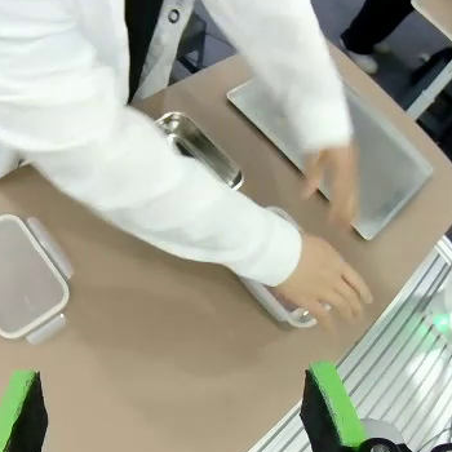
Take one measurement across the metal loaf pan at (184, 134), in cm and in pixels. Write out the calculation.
Physical size ≈ 18.4 cm
Edges: (164, 115), (238, 186)
Size in pixels = √((238 - 164)² + (186 - 115)²) = 103 px
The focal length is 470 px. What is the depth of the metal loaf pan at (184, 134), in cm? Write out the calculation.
Depth = focal length × physical size / size in pixels = 470 × 18.4 / 103 = 84.0 cm
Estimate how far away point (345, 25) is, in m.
2.564
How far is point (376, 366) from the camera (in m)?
0.895
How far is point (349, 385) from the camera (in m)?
0.868
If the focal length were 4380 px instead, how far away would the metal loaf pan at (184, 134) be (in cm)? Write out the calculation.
Depth = focal length × physical size / size in pixels = 4380 × 18.4 / 103 = 782.4 cm
